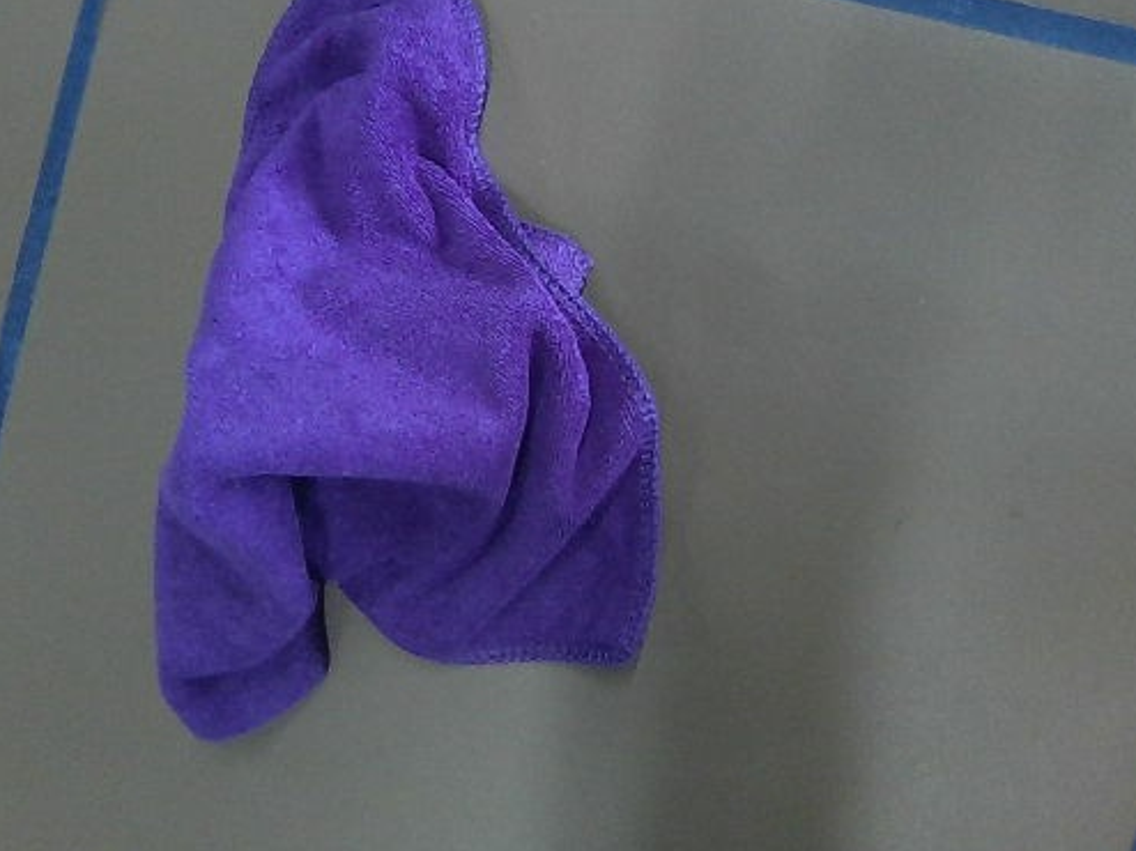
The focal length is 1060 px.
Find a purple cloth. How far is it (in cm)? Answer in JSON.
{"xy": [417, 426], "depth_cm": 28.1}
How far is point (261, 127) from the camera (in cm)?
35.0
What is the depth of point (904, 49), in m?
0.312
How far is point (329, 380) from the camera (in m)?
0.276
